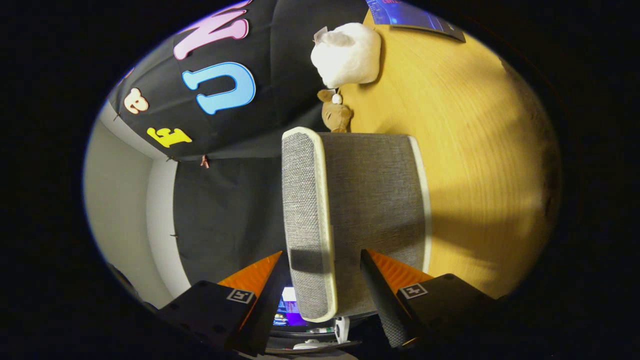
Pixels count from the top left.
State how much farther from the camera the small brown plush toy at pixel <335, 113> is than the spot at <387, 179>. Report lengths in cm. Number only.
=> 27.4
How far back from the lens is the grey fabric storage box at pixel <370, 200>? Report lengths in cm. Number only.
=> 16.2
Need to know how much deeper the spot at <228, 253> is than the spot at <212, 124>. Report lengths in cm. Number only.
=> 28.8
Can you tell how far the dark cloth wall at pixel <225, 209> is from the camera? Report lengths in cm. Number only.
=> 104.1
